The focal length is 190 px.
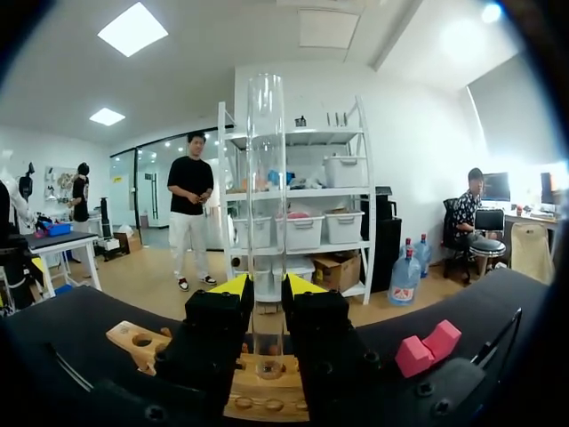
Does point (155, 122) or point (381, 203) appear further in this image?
point (155, 122)

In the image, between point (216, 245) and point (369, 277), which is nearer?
point (369, 277)

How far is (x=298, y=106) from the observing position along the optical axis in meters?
1.749

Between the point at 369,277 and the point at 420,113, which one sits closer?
the point at 369,277

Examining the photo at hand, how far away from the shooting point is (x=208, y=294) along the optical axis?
7.6 cm

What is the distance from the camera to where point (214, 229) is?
3468mm

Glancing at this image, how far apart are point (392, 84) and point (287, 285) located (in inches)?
100.59

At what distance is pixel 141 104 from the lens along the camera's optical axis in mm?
2250

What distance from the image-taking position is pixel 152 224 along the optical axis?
3.823 metres

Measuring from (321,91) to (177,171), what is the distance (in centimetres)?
174.8

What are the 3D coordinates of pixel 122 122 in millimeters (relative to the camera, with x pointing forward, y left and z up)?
(2631, 3098, 1745)

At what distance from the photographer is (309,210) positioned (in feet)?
4.171

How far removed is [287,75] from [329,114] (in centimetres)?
83.8

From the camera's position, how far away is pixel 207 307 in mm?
65

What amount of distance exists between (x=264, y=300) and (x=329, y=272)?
1.465m

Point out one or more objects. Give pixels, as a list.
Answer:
- wooden rack (258,393)
- pink block (424,350)
- clear test tube (267,178)

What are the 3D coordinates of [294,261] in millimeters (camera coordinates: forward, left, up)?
(1542, -184, -465)

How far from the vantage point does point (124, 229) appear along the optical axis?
3039 mm
